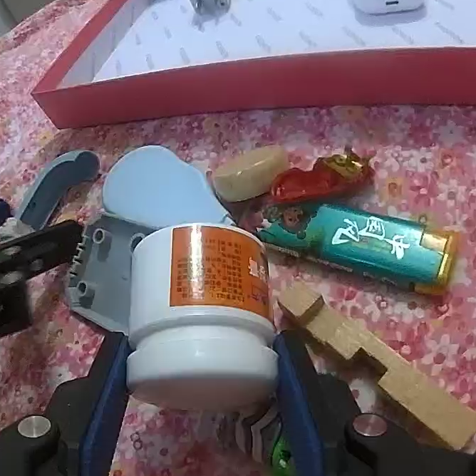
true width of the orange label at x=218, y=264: 2.6 centimetres.
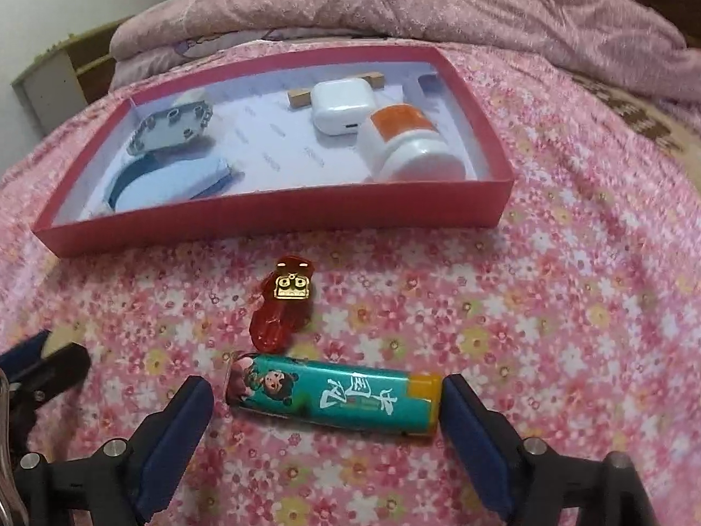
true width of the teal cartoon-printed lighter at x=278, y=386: 2.2 centimetres.
